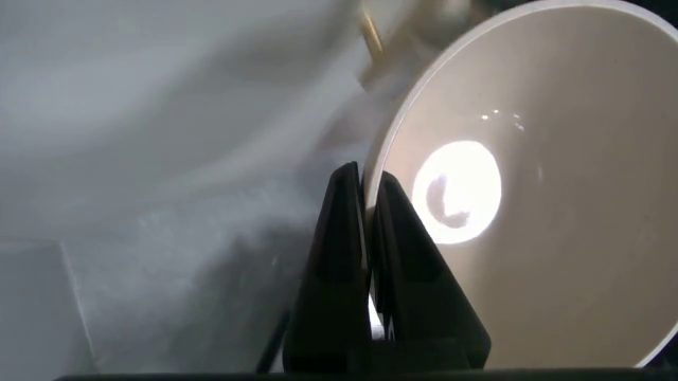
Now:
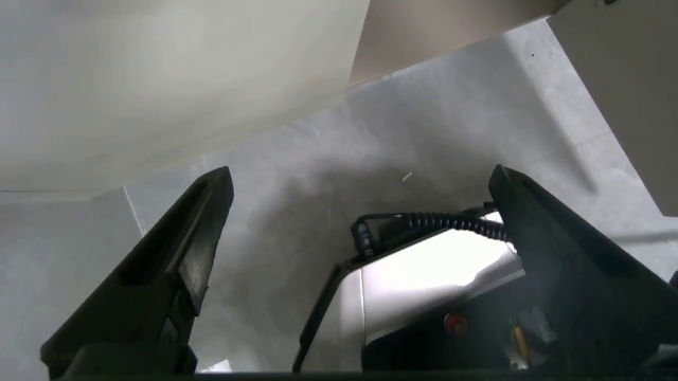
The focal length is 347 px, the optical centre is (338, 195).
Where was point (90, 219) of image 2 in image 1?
[28, 269]
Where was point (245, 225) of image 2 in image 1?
[189, 280]
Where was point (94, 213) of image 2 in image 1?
[32, 263]
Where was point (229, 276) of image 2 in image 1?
[167, 332]
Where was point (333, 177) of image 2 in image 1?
[277, 236]
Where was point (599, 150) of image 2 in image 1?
hidden
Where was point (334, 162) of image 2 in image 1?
[279, 223]
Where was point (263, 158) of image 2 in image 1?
[213, 216]
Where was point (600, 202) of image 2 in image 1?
hidden
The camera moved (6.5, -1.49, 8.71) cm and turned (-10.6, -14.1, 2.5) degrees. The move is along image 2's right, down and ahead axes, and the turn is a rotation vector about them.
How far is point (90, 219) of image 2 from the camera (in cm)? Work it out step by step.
In image 1: (28, 269)
Lens distortion: small
Without the rotation = (28, 269) rotated by (10.6, 14.1, -2.5) degrees = (162, 207)
Disparity in x = 162 - 90 = 72 px
Pixels from centre = 162 - 338 = -176 px
Depth = (focal length × move right - pixels from centre × move ahead) / disparity = (347 × 6.5 - (-176) × 8.71) / 72 = (2255.5 - (-1532.96)) / 72 = 3788.46 / 72 = 52.6 cm
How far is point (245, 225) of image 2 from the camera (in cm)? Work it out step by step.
In image 1: (189, 280)
Lens distortion: small
Without the rotation = (189, 280) rotated by (10.6, 14.1, -2.5) degrees = (287, 215)
Disparity in x = 287 - 245 = 42 px
Pixels from centre = 287 - 338 = -51 px
Depth = (focal length × move right - pixels from centre × move ahead) / disparity = (347 × 6.5 - (-51) × 8.71) / 42 = (2255.5 - (-444.21)) / 42 = 2699.71 / 42 = 64.3 cm
